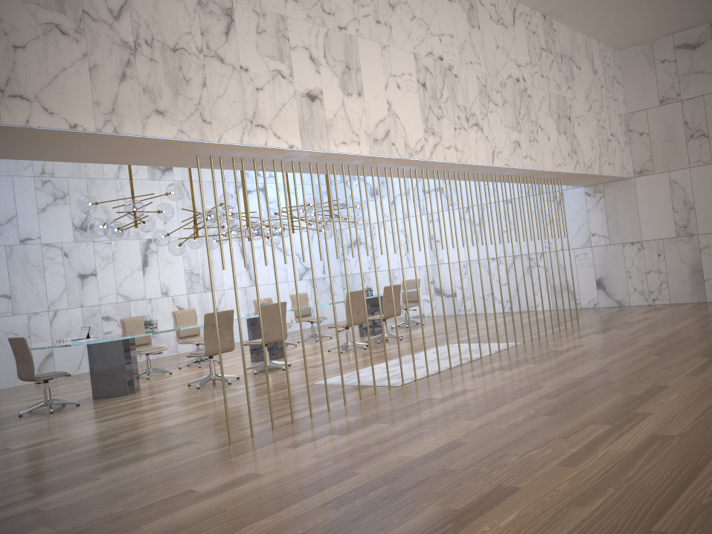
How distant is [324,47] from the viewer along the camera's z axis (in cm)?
646

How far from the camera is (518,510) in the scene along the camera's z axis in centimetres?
342

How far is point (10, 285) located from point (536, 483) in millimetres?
10679

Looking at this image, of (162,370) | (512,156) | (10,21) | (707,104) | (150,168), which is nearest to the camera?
(10,21)

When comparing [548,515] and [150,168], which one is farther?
[150,168]

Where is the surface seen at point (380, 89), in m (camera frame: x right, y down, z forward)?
(0.26, -1.90, 7.06)

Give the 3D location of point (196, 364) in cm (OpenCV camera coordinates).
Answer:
(-286, 174, 1185)

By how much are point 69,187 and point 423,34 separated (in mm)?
8036

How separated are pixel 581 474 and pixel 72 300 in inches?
430

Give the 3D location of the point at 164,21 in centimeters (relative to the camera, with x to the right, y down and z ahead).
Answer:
(-148, -190, 509)

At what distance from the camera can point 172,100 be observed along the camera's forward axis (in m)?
5.09

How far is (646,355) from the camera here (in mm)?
7414

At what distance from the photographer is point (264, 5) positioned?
5902 millimetres

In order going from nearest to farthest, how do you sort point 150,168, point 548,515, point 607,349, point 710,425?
point 548,515 < point 710,425 < point 607,349 < point 150,168

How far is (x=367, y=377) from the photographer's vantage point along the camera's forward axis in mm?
8051

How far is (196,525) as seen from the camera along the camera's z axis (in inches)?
147

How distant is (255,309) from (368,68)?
21.4ft

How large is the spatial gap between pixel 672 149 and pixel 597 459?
10.00m

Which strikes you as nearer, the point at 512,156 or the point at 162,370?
the point at 512,156

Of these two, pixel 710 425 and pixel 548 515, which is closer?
pixel 548 515

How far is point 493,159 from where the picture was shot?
8.76 m

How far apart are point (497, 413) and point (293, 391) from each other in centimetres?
297

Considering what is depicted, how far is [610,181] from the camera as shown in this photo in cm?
1301
